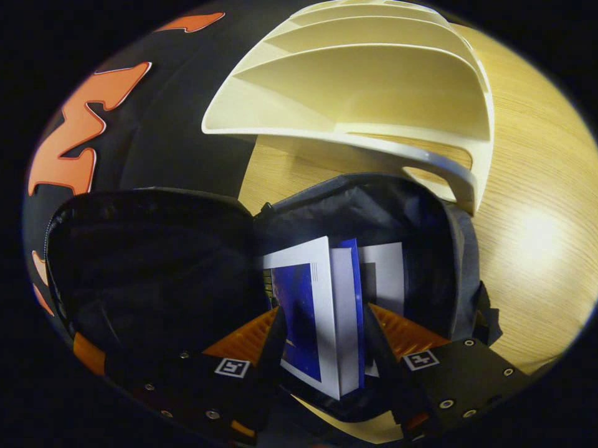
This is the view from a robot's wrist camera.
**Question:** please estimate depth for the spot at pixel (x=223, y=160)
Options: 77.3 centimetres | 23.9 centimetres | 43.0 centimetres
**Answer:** 43.0 centimetres

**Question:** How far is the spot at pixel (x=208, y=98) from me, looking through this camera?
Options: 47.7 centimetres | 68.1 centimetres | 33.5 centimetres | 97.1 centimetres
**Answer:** 33.5 centimetres

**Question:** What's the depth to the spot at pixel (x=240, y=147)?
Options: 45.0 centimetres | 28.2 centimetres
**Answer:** 45.0 centimetres

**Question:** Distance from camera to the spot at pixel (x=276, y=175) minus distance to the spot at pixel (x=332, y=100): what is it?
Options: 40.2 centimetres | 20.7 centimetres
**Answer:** 20.7 centimetres

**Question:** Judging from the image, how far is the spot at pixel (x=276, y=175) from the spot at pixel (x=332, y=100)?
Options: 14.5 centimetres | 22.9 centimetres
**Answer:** 22.9 centimetres

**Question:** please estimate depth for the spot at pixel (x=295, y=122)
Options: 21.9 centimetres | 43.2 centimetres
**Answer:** 21.9 centimetres

